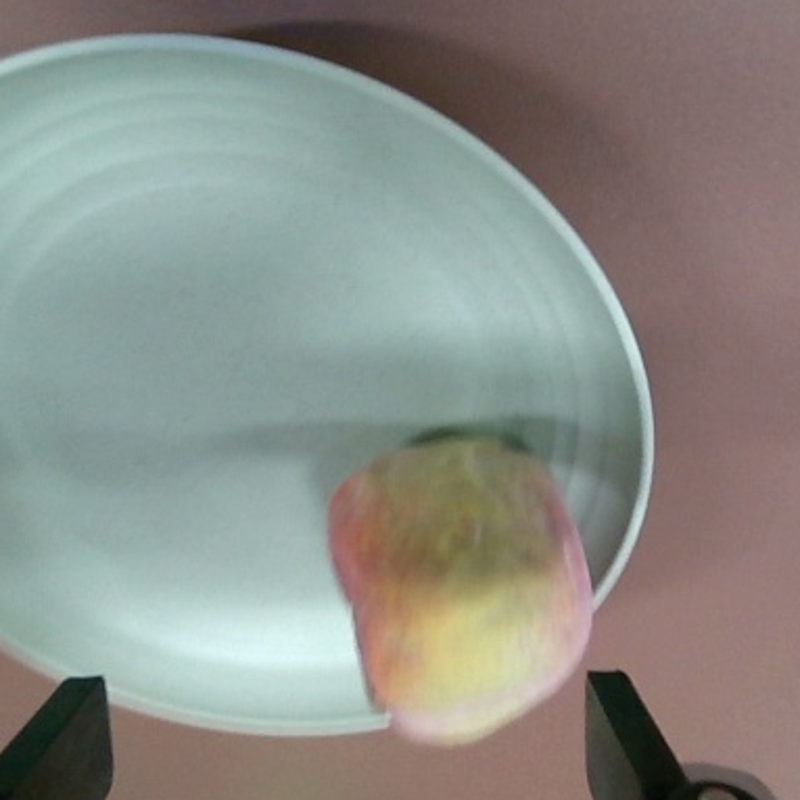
Where would the peach be in the camera's coordinate system (x right, y down, z forward)? Give x, y, z in millimetres.

(13, 43, 189)

